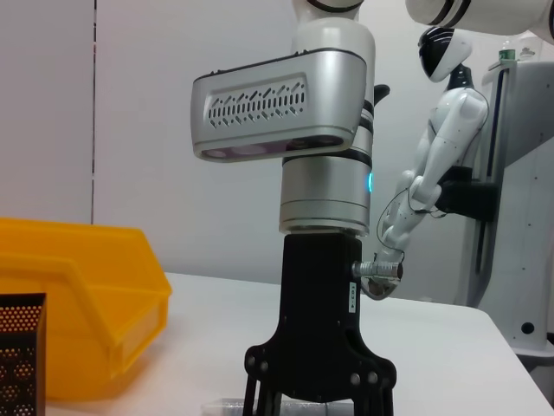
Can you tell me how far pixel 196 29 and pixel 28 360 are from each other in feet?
2.04

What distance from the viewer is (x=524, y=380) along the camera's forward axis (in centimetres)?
51.9

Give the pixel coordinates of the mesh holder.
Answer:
(17, 355)

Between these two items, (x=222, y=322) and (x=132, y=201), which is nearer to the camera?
(x=222, y=322)

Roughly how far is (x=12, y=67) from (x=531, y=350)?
5.906 feet

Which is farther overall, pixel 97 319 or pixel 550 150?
pixel 550 150

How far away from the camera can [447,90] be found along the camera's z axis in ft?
6.38

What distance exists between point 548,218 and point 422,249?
0.71 m

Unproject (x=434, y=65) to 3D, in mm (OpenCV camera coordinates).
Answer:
(583, -519, 1905)

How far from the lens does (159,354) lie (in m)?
0.53

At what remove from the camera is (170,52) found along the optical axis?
80.7 centimetres

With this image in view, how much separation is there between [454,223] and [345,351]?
7.448 feet

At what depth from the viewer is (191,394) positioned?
45.0 cm

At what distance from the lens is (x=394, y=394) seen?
0.48 meters

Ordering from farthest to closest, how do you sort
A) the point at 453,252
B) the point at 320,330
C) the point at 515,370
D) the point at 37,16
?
1. the point at 453,252
2. the point at 37,16
3. the point at 515,370
4. the point at 320,330

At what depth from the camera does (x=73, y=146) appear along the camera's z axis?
833mm

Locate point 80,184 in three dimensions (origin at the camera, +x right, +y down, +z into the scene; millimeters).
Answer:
(-302, -41, 842)

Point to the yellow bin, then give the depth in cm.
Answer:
(79,303), 40.1 cm

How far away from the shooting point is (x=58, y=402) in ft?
1.39
